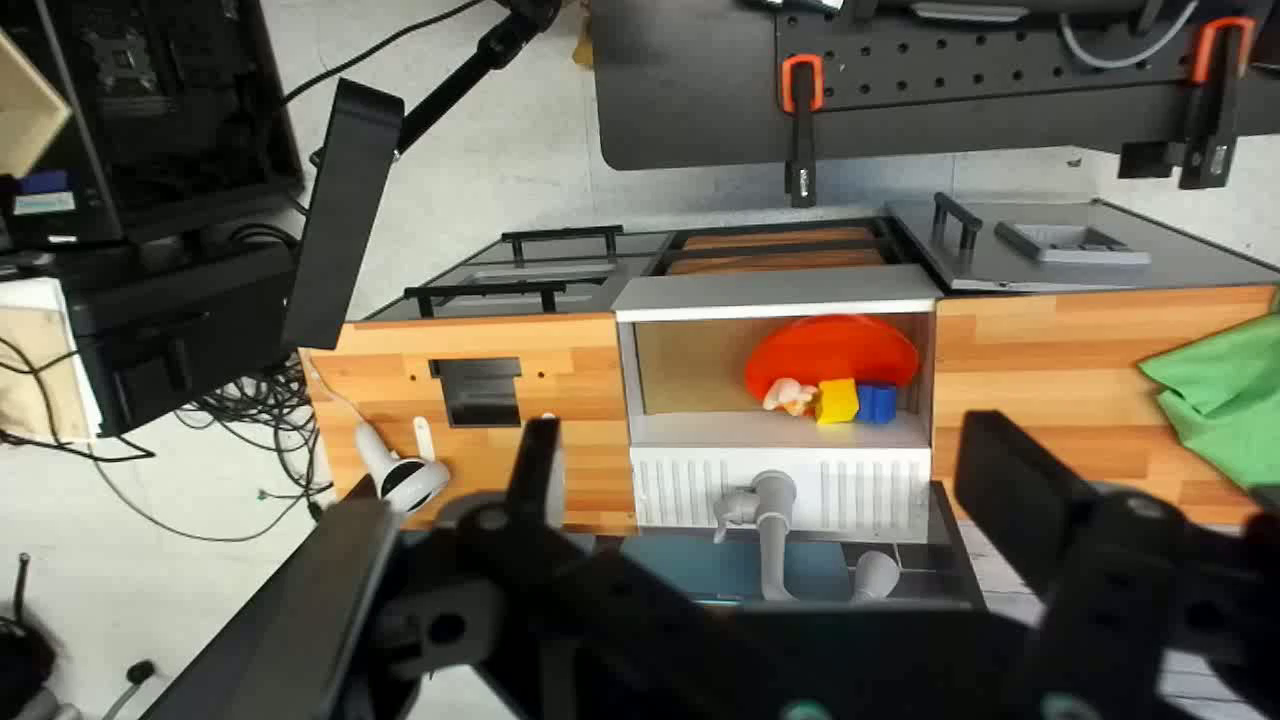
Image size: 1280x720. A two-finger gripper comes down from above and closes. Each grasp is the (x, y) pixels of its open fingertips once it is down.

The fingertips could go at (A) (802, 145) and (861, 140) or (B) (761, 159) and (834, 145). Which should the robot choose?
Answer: B

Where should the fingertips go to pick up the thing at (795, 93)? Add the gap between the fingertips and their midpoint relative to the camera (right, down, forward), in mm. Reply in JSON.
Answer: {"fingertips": [[773, 133], [825, 129]], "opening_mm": 40, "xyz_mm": [127, -181, 581]}

